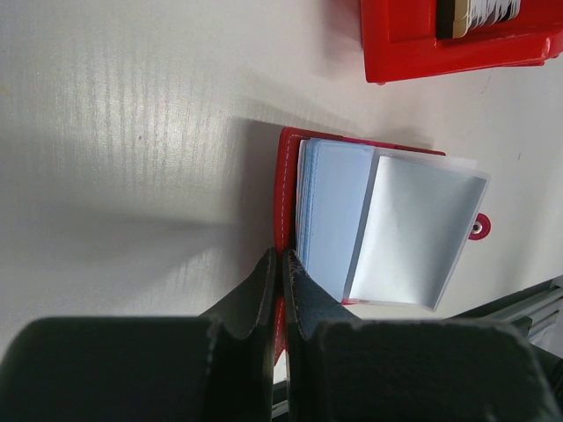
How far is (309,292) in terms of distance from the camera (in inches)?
3.75

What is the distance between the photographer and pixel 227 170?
0.144m

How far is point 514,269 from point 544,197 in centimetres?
9.5

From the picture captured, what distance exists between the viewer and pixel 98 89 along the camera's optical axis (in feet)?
0.355

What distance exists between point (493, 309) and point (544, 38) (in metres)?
0.384

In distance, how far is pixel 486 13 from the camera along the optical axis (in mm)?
146

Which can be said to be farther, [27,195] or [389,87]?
[389,87]

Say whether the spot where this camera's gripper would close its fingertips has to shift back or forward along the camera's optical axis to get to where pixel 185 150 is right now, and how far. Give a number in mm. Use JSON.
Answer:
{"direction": "back", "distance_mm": 19}

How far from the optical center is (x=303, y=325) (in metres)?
0.070

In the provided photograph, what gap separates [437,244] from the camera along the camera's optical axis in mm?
201

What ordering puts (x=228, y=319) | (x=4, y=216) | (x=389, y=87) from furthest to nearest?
(x=389, y=87), (x=4, y=216), (x=228, y=319)

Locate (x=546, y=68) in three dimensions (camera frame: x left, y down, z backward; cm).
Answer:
(-23.8, -13.4, -30.9)

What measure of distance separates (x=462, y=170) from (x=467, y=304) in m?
0.236

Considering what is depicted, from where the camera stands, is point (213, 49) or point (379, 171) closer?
point (213, 49)

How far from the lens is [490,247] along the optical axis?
355mm

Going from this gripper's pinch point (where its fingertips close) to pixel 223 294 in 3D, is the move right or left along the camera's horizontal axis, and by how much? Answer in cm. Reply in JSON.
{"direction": "left", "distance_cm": 2.7}

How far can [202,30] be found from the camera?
12.1 cm

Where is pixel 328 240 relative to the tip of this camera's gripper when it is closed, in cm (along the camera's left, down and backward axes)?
(-2.4, -0.5, -2.5)

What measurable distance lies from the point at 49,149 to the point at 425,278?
198mm

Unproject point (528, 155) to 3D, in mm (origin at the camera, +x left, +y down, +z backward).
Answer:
(-246, -62, -344)

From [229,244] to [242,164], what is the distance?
3.6cm

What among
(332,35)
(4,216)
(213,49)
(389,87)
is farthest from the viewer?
(389,87)

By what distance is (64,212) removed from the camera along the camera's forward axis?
0.113m

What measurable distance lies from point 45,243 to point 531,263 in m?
0.554

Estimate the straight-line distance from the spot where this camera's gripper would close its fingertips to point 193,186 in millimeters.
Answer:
47

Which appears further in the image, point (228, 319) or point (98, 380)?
point (228, 319)

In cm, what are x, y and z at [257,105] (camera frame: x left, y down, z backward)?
(1.1, -4.6, -14.3)
